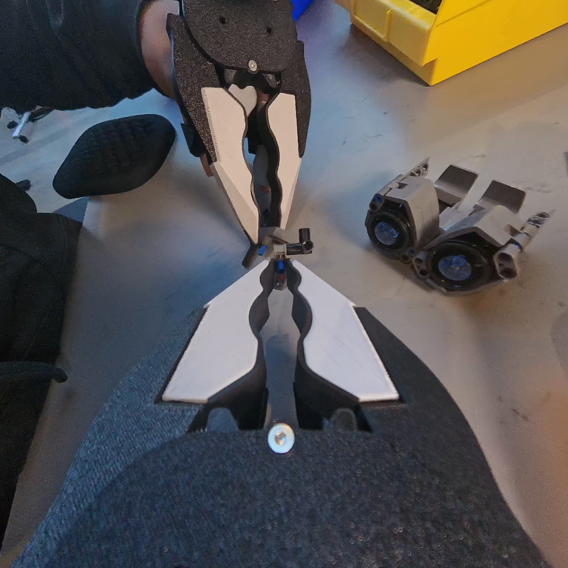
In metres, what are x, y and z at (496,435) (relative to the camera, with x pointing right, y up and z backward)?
(0.108, -0.077, -0.122)

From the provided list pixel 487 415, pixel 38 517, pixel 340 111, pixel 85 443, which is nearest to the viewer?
pixel 85 443

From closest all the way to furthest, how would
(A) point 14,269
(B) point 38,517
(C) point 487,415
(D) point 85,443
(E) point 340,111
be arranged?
(D) point 85,443
(C) point 487,415
(B) point 38,517
(A) point 14,269
(E) point 340,111

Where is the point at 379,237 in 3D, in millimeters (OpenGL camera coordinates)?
(64, 31, -158)

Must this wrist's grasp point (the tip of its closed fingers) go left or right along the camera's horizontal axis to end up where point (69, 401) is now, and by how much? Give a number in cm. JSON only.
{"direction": "left", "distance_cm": 17.6}

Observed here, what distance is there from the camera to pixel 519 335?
0.446ft

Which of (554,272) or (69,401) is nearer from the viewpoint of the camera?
(554,272)

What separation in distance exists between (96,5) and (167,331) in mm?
248

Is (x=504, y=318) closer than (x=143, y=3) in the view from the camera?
Yes

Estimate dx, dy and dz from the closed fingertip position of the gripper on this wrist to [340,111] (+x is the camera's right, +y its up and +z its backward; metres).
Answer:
(0.060, 0.170, -0.102)

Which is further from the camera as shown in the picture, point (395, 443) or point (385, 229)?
point (385, 229)

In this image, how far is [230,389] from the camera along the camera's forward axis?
0.065 meters

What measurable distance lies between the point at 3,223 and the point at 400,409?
0.324m

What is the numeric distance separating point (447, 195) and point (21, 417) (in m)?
0.357

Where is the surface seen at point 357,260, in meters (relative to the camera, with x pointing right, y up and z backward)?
(0.056, 0.018, -0.181)

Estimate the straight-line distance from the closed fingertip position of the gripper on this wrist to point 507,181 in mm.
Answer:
176

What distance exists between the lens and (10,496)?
0.571 ft

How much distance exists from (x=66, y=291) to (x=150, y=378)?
0.254 meters

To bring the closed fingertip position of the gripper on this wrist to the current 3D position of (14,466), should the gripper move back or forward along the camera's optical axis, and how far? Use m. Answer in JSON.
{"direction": "forward", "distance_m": 0.024}

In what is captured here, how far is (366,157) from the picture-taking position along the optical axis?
8.63 inches

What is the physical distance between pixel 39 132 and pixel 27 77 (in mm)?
3346

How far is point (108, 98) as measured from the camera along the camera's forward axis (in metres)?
0.227

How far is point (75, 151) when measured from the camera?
333 mm

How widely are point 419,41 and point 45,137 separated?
11.150ft

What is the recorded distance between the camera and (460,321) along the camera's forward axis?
0.147 meters

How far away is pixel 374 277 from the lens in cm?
17.2

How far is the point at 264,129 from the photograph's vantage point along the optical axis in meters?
0.172
